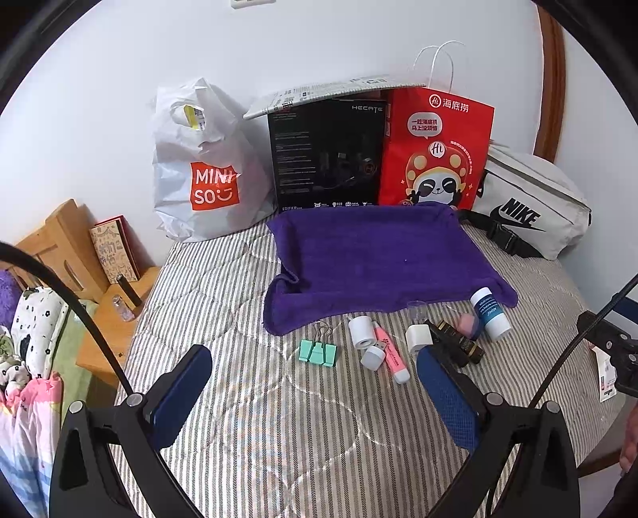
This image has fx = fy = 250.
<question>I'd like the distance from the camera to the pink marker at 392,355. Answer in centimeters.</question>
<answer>26.3 centimeters</answer>
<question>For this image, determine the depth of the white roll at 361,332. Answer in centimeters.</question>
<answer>27.5 centimeters</answer>
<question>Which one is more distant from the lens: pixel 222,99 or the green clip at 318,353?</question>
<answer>Pixel 222,99</answer>
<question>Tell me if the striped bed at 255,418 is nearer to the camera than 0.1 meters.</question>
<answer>No</answer>
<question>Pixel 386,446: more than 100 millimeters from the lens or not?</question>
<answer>Yes</answer>
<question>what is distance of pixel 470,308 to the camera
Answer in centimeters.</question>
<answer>31.1 centimeters</answer>
